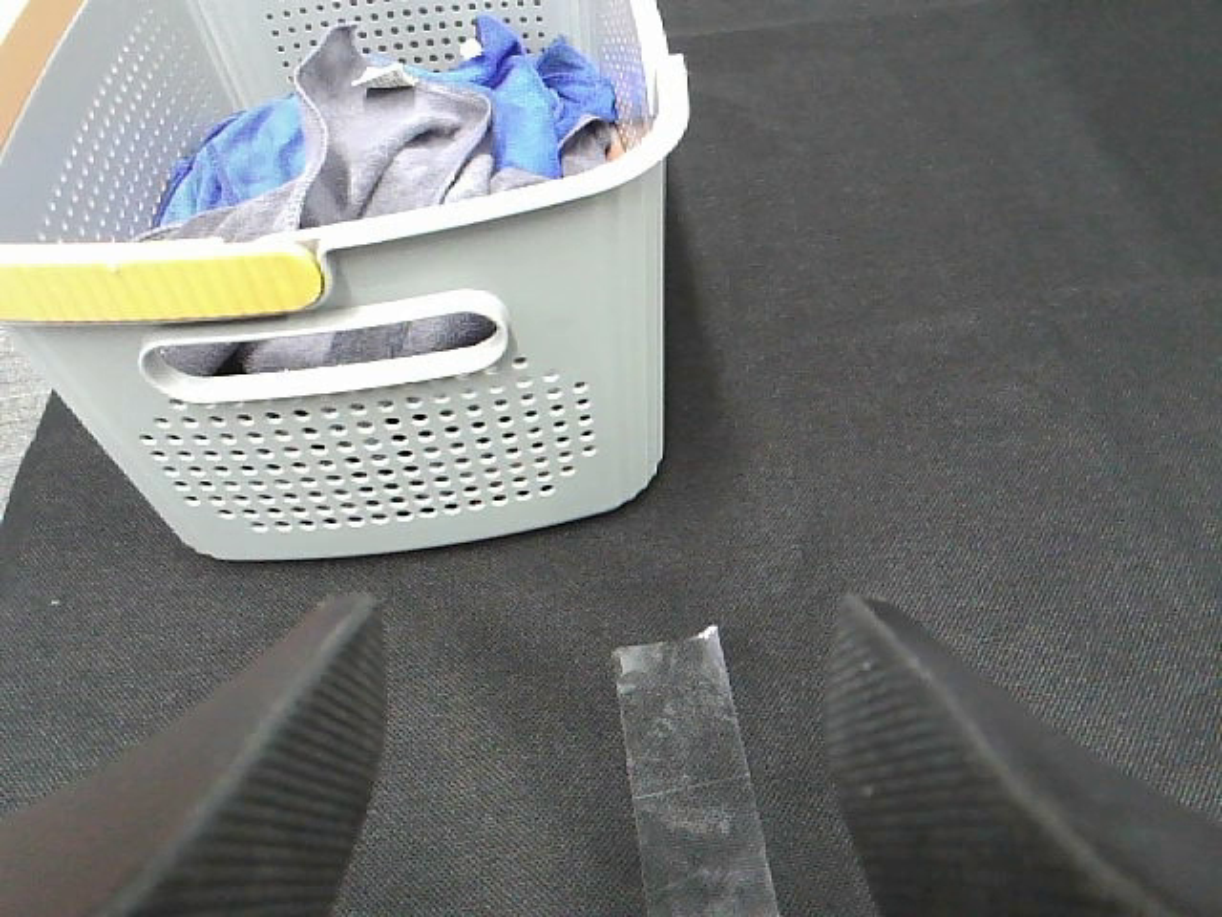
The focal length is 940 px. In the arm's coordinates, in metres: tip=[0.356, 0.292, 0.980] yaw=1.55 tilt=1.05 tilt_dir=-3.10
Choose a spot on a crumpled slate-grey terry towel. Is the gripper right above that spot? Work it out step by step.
Crumpled slate-grey terry towel: pixel (390, 132)
Going straight down, the gripper lands: below the picture
Error right in the picture: about -0.117 m
Error up in the picture: about 0.349 m
Picture right, in the arm's axes = (cos(yaw), sin(yaw)) = (cos(1.55), sin(1.55)) = (0.021, 1.000)
Picture up, in the arm's axes = (-sin(yaw), cos(yaw)) = (-1.000, 0.021)
Move = error right * picture right + error up * picture up = -0.117 * (0.021, 1.000) + 0.349 * (-1.000, 0.021) = (-0.351, -0.110) m
New position = tip + move = (0.356, 0.292) + (-0.351, -0.110) = (0.005, 0.182) m
Length of the move = sqrt((-0.351)^2 + (-0.110)^2) = 0.368 m
Lined up (within 0.02 m)? 0.368 >= 0.02, so no
